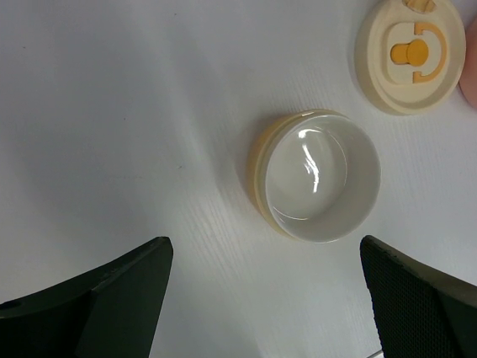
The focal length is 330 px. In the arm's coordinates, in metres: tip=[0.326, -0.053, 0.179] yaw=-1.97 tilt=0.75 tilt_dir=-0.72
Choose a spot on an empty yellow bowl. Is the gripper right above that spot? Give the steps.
Empty yellow bowl: pixel (323, 174)
Where the gripper would land: (216, 194)
Error right in the image ≈ 0.103 m
Error up in the image ≈ 0.016 m
Image right, in the arm's axes = (cos(yaw), sin(yaw)) = (cos(-1.97), sin(-1.97)) = (-0.389, -0.921)
Image up, in the arm's axes = (-sin(yaw), cos(yaw)) = (0.921, -0.389)
Move = error right * image right + error up * image up = 0.103 * (-0.389, -0.921) + 0.016 * (0.921, -0.389) = (-0.025, -0.101) m
Goal = tip + move = (0.326, -0.053) + (-0.025, -0.101) = (0.301, -0.154) m
Distance to move = sqrt((-0.025)^2 + (-0.101)^2) = 0.104 m
Lined up (within 0.02 m)? 0.104 >= 0.02, so no
